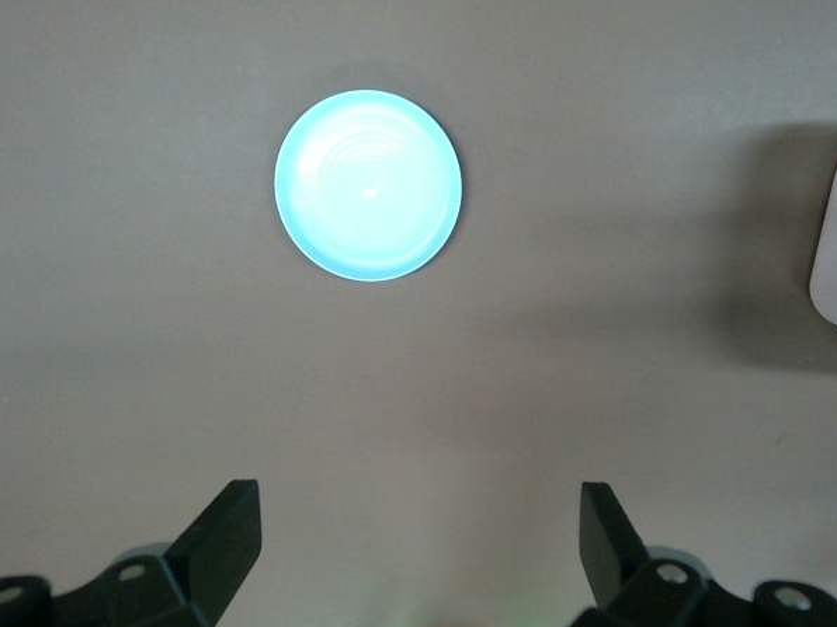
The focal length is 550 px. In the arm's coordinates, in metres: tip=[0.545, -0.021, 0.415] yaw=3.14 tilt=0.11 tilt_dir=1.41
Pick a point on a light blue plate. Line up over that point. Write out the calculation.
Light blue plate: pixel (367, 169)
Going straight down, the gripper lands at: (451, 288)
Error right in the image ≈ -0.081 m
Error up in the image ≈ 0.124 m
Image right, in the arm's axes = (cos(yaw), sin(yaw)) = (cos(3.14), sin(3.14)) = (-1.000, 0.002)
Image up, in the arm's axes = (-sin(yaw), cos(yaw)) = (-0.002, -1.000)
Move = error right · image right + error up · image up = -0.081 · (-1.000, 0.002) + 0.124 · (-0.002, -1.000) = (0.081, -0.124) m
Target = tip + move = (0.545, -0.021) + (0.081, -0.124) = (0.626, -0.145) m
Distance to move = √(0.081² + (-0.124)²) = 0.148 m
Lined up to begin with (within 0.02 m)? 0.148 ≥ 0.02, so no
